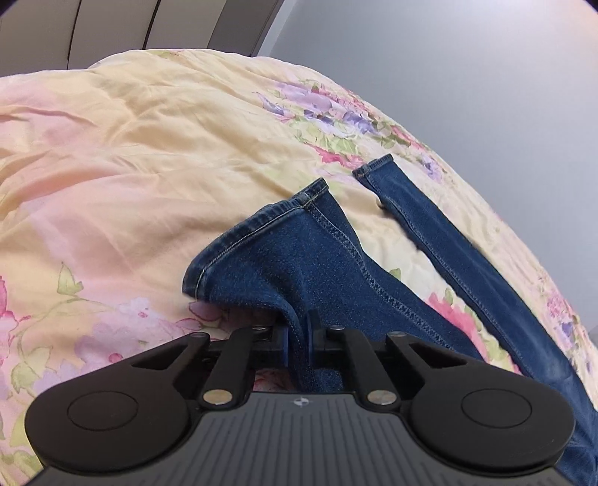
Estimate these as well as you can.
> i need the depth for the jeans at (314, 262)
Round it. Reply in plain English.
It's roughly 20 cm from the lens.
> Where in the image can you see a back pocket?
The camera can't see the back pocket from here.
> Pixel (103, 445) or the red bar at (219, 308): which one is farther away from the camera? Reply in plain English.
I don't see the red bar anywhere in the frame.
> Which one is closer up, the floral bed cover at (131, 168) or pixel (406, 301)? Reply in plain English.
The floral bed cover at (131, 168) sits closer.
